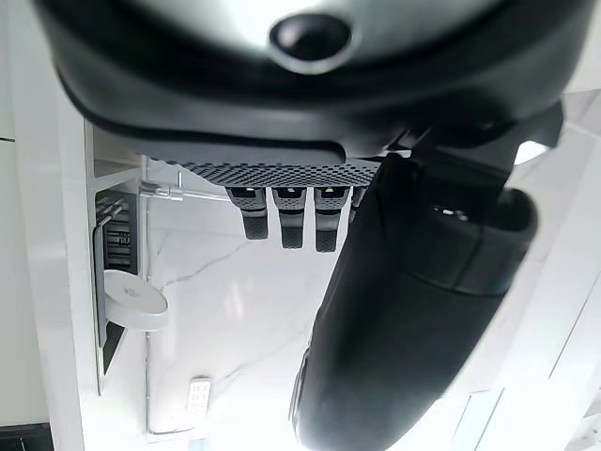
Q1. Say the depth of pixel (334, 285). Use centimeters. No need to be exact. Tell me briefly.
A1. The distance between the lens and pixel (334, 285) is 7 cm.

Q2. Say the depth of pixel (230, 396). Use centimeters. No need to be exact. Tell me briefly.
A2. The distance between the lens and pixel (230, 396) is 112 cm.

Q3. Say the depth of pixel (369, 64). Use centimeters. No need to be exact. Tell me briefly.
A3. The distance between the lens and pixel (369, 64) is 5 cm.

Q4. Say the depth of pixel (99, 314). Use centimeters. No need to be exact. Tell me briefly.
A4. The distance between the lens and pixel (99, 314) is 43 cm.

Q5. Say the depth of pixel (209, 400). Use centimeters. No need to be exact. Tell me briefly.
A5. The distance between the lens and pixel (209, 400) is 109 cm.

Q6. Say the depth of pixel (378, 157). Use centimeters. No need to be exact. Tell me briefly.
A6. The distance between the lens and pixel (378, 157) is 8 cm.

